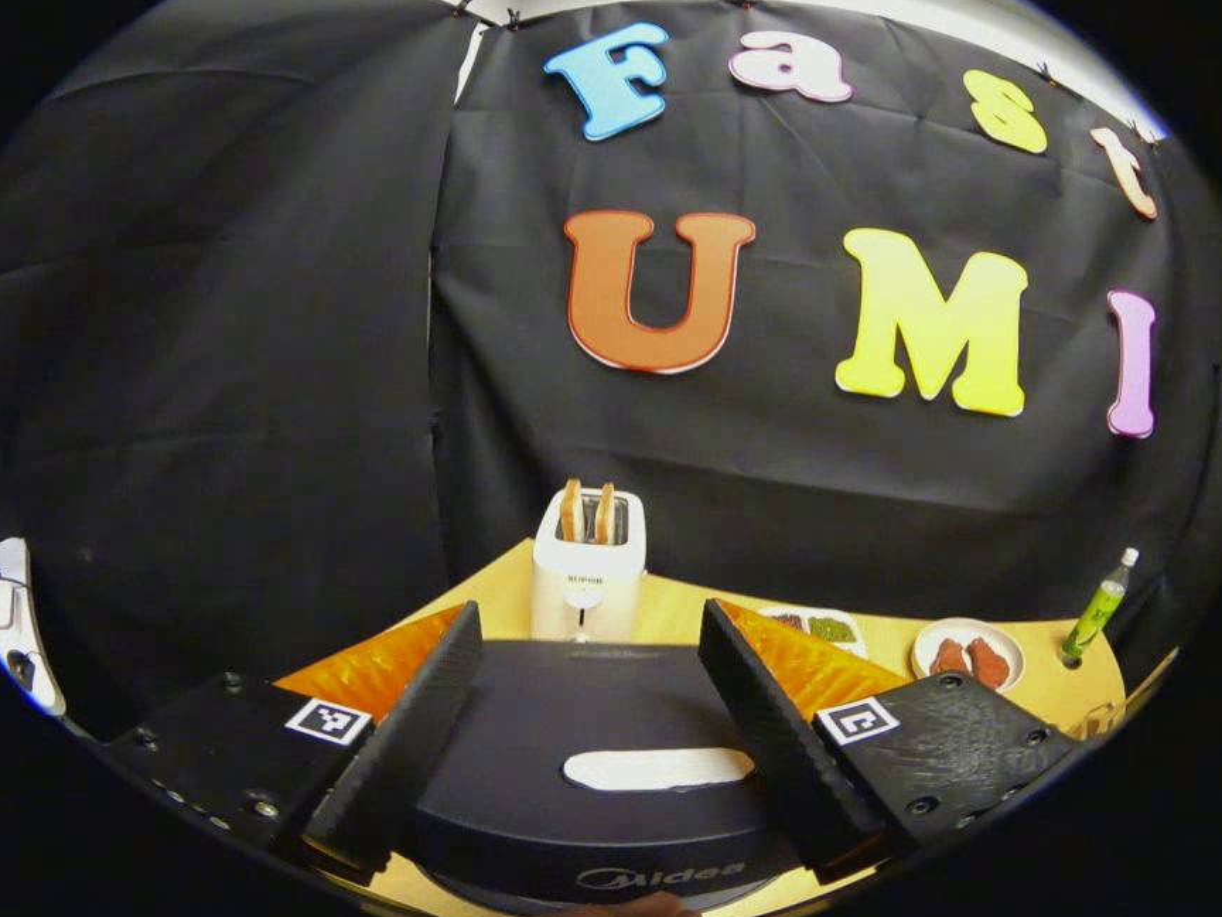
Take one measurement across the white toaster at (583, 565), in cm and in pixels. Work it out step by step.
Actual size ≈ 10.7 cm
Endpoints: (533, 564), (645, 567)
Size in the image = √((645 - 533)² + (567 - 564)²) = 112 px
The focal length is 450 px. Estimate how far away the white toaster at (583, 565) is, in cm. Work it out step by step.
Depth = focal length · actual size / size in the image = 450 · 10.7 / 112 = 43.0 cm
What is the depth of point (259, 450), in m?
0.558
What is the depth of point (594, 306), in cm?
68.0
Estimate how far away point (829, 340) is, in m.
0.582
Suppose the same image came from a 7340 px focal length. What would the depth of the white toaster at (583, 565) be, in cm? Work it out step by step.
Depth = focal length · actual size / size in the image = 7340 · 10.7 / 112 = 701.2 cm
